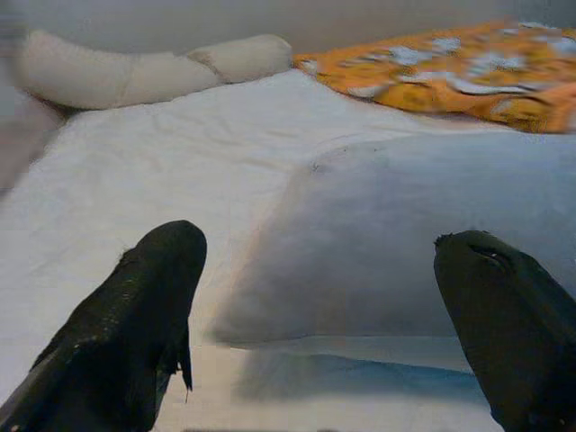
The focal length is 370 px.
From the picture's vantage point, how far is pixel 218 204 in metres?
0.57

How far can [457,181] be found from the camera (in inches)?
10.02

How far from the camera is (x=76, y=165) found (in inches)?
30.19

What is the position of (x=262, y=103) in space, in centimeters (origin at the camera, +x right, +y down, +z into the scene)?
(-7.6, -29.1, 94.5)

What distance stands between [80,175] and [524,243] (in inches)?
29.65

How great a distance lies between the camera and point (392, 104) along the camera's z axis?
81.5cm

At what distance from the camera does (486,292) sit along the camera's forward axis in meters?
0.08

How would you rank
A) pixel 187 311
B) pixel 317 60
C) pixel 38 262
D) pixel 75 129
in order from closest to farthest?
pixel 187 311
pixel 38 262
pixel 75 129
pixel 317 60

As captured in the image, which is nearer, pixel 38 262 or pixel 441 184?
pixel 441 184

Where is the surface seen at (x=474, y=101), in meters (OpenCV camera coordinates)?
(0.342, -0.217, 0.691)

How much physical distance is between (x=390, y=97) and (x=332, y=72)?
1.006 feet

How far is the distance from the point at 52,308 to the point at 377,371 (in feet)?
1.20

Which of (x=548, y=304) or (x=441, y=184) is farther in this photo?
(x=441, y=184)

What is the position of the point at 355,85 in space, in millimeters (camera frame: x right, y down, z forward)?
(163, -336, 943)

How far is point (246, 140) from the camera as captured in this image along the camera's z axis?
2.529 ft

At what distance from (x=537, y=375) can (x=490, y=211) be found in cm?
18.9

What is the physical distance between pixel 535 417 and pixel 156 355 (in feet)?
0.23

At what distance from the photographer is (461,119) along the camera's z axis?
725mm

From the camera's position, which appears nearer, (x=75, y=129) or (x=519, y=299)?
(x=519, y=299)

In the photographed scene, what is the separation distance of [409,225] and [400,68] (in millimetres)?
914

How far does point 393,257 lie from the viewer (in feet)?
0.77

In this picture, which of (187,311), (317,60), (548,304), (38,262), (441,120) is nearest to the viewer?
(548,304)

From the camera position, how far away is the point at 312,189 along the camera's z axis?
294 mm
